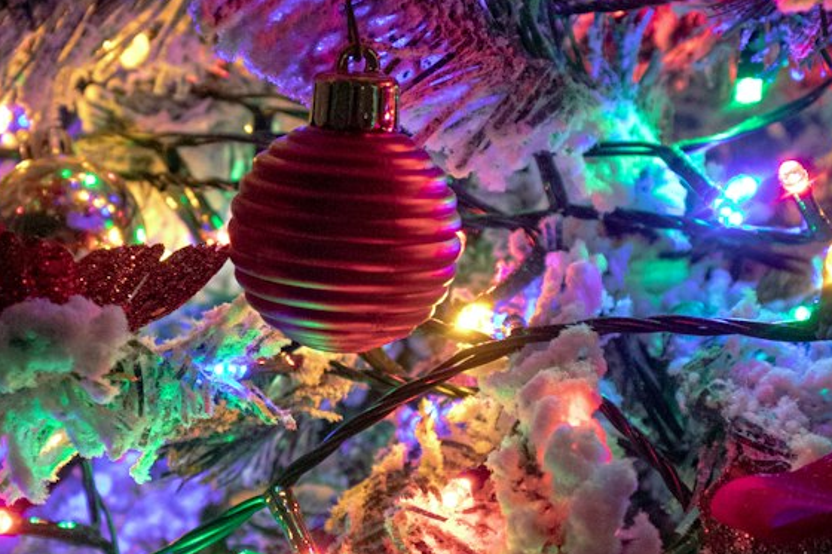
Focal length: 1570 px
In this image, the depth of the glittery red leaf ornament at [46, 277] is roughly 437 millimetres.
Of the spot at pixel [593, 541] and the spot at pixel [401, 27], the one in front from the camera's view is the spot at pixel [593, 541].
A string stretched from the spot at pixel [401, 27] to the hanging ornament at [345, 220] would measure 79 millimetres.
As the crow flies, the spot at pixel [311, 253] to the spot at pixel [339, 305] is 15 millimetres.
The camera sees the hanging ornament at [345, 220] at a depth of 383 millimetres.
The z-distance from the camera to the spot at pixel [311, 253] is 385 millimetres.
